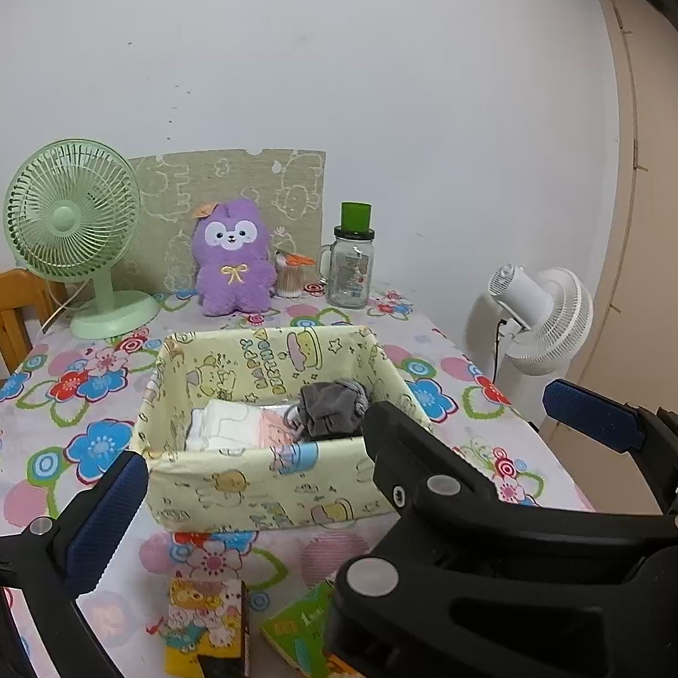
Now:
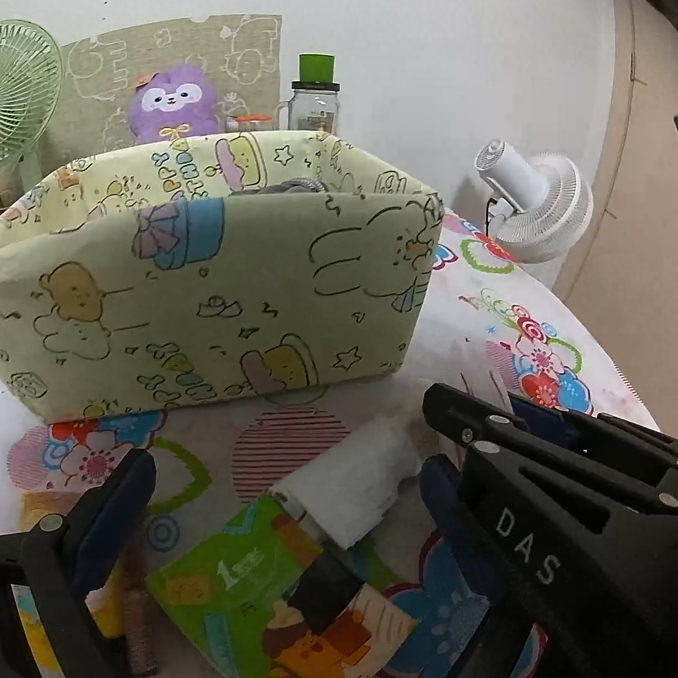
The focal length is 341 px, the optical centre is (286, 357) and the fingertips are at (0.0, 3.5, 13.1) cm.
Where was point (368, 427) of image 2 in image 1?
[380, 544]
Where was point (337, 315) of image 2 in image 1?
[367, 489]
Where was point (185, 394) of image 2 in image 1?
[275, 524]
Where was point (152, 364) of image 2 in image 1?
[261, 510]
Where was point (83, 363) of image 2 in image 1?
[219, 508]
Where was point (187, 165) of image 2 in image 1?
[265, 350]
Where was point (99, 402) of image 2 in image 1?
[219, 525]
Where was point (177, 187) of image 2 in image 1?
[257, 365]
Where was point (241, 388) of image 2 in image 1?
[308, 522]
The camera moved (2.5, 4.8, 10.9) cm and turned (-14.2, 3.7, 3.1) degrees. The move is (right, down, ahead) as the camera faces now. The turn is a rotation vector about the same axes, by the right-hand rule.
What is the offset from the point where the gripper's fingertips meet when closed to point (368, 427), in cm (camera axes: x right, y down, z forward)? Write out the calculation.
Same point in image 1: (380, 544)
Lens distortion: too large to triangulate
Estimated depth ≈ 14.2 cm
Right of the camera = (x - centre x) * depth / focal length = (368 - 286) * 14.2 / 341 = 3.4 cm
Down from the camera = (y - centre y) * depth / focal length = (427 - 357) * 14.2 / 341 = 2.9 cm
From the fingertips = (right, down, depth) - fingertips = (3.4, 2.9, 14.2) - (0.0, 3.5, 13.1) = (3.4, -0.6, 1.1) cm
If I closed now, would that point be between the fingertips? maybe
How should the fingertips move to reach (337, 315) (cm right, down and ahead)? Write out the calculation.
Same point in image 1: (367, 489)
Lens distortion: too large to triangulate
Estimated depth ≈ 12.9 cm
Right of the camera = (x - centre x) * depth / focal length = (337 - 286) * 12.9 / 341 = 1.9 cm
Down from the camera = (y - centre y) * depth / focal length = (315 - 357) * 12.9 / 341 = -1.6 cm
From the fingertips = (right, down, depth) - fingertips = (1.9, -1.6, 12.9) - (0.0, 3.5, 13.1) = (1.9, -5.1, -0.2) cm
If I closed now, would that point be between the fingertips? no
